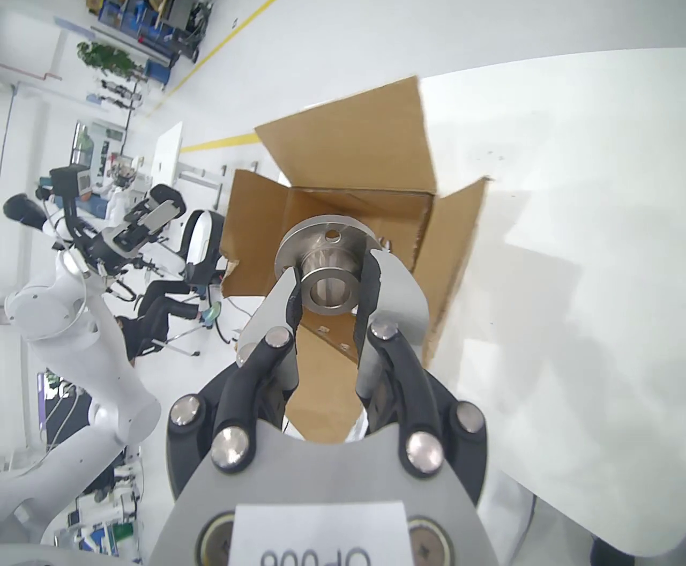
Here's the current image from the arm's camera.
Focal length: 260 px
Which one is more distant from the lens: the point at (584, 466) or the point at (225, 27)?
The point at (225, 27) lies farther out.
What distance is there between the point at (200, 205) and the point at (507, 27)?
9.8 feet
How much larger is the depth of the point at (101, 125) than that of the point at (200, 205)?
5.7 feet behind.
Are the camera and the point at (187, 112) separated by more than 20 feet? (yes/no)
no
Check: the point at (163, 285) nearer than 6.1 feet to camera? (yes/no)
no
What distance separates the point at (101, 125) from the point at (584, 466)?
I get 23.6 feet.
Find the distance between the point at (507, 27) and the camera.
Maybe 3.0 feet.
